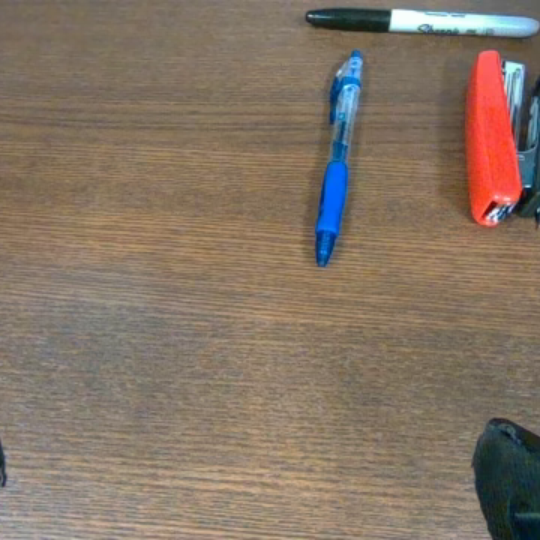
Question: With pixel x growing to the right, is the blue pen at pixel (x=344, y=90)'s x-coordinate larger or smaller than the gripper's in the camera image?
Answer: larger

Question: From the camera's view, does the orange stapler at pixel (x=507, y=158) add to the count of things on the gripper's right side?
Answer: yes

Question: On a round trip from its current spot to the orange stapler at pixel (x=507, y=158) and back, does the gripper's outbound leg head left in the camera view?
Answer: no

